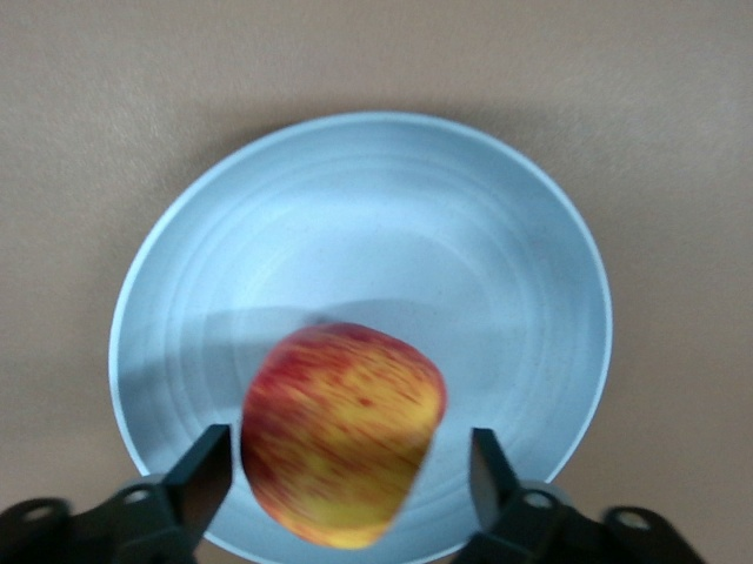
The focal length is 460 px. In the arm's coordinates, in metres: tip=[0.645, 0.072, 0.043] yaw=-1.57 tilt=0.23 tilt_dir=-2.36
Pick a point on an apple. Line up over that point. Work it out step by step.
Apple: at (344, 404)
Going straight down, the gripper lands at: (351, 459)
Offset right in the picture ≈ -0.003 m
Offset up in the picture ≈ 0.030 m
Picture right, in the arm's axes = (cos(yaw), sin(yaw)) = (cos(-1.57), sin(-1.57)) = (0.001, -1.000)
Picture up, in the arm's axes = (-sin(yaw), cos(yaw)) = (1.000, 0.001)
Move = offset right × picture right + offset up × picture up = -0.003 × (0.001, -1.000) + 0.030 × (1.000, 0.001) = (0.030, 0.003) m
New position = tip + move = (0.645, 0.072) + (0.030, 0.003) = (0.675, 0.075) m
Distance to move = √(0.030² + 0.003²) = 0.030 m
Lined up before the move (within 0.02 m)? 0.030 ≥ 0.02, so no
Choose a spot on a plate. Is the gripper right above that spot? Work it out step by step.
Plate: at (406, 226)
Going straight down, the gripper lands at: (351, 459)
Offset right in the picture ≈ 0.030 m
Offset up in the picture ≈ 0.078 m
Picture right, in the arm's axes = (cos(yaw), sin(yaw)) = (cos(-1.57), sin(-1.57)) = (0.001, -1.000)
Picture up, in the arm's axes = (-sin(yaw), cos(yaw)) = (1.000, 0.001)
Move = offset right × picture right + offset up × picture up = 0.030 × (0.001, -1.000) + 0.078 × (1.000, 0.001) = (0.078, -0.030) m
New position = tip + move = (0.645, 0.072) + (0.078, -0.030) = (0.723, 0.042) m
Distance to move = √(0.078² + (-0.030)²) = 0.084 m
Lined up (within 0.02 m)? 0.084 ≥ 0.02, so no
